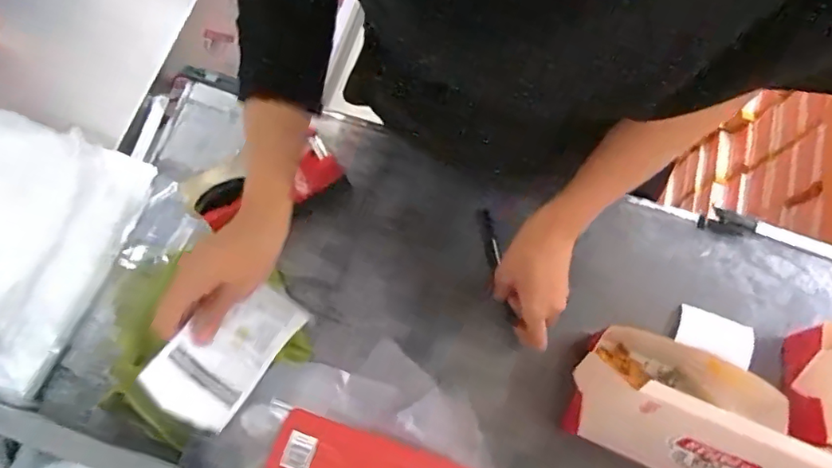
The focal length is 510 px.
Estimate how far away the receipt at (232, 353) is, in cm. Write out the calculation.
Endpoints: (271, 286), (170, 415)
True span ≈ 13.7 cm
Span in pixels = √((271 - 170)² + (415 - 286)²) = 164 px
Depth = focal length × true span / span in pixels = 510 × 13.7 / 164 = 42.6 cm
